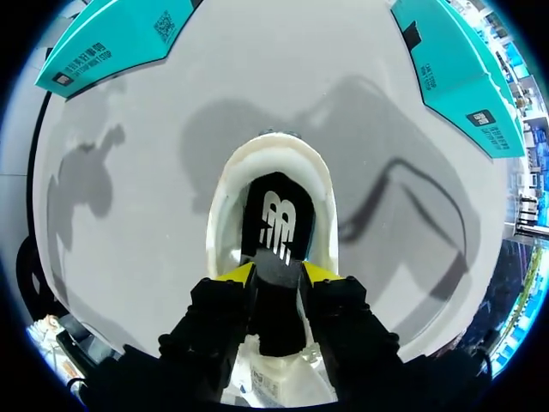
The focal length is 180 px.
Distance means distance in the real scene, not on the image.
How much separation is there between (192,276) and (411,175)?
0.997ft

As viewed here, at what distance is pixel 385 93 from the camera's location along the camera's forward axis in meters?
0.19

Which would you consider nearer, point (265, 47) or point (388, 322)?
point (265, 47)

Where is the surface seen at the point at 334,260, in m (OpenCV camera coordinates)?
(0.036, 0.040, 0.106)

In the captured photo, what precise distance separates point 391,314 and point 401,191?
195 millimetres

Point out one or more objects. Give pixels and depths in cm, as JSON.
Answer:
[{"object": "black insole", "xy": [276, 225], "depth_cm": 14.3}]

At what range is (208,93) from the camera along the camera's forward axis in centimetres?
17.6

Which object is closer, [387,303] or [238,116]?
[238,116]

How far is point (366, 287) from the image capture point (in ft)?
0.65

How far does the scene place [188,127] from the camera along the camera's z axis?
17.6 cm

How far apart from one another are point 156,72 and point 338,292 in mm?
314

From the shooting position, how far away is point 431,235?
20.1 centimetres

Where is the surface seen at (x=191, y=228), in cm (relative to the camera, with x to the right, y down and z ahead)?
(-9.5, 3.4, 18.2)

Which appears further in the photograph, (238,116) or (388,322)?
(388,322)

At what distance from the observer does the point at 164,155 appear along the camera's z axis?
6.94 inches

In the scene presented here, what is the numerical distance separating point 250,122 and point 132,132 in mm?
163

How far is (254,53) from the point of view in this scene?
0.575ft

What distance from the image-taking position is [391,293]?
20.0 centimetres
